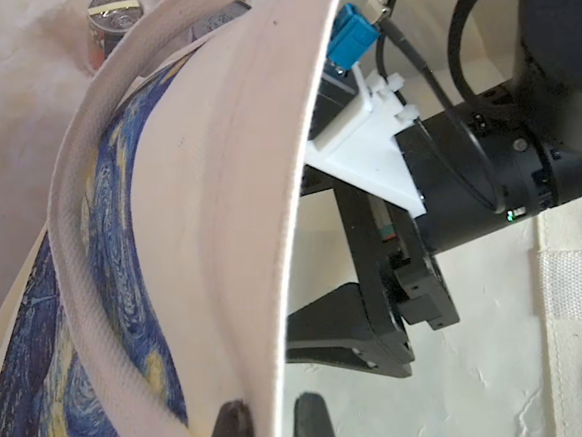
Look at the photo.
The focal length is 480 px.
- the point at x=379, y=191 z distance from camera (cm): 18.0
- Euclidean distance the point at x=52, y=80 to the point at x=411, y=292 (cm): 40.6
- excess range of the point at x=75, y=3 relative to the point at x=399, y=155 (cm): 29.3
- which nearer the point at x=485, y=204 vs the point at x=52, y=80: point at x=485, y=204
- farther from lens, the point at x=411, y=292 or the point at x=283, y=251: point at x=411, y=292
